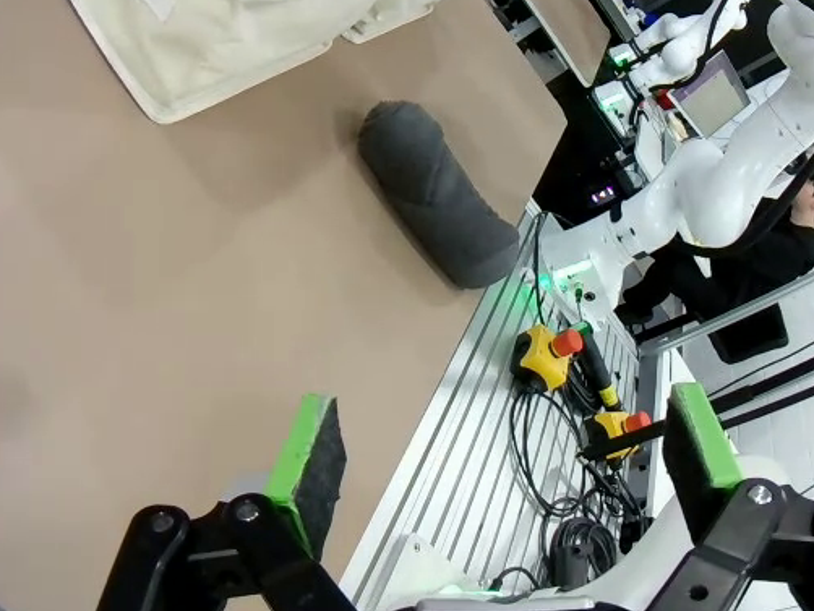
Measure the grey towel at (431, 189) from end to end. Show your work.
Physical size ≈ 20.8 cm
Edges: (372, 109), (497, 279)
Size in the image = √((497 - 372)² + (279 - 109)²) = 211 px
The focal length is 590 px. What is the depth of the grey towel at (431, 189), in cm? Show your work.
Distance from the camera = focal length × physical size / size in the image = 590 × 20.8 / 211 = 58.2 cm
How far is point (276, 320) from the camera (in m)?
0.404
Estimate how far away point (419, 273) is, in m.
0.570
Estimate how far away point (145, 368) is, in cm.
30.3
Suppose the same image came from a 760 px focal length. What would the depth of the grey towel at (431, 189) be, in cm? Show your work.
Distance from the camera = focal length × physical size / size in the image = 760 × 20.8 / 211 = 74.9 cm
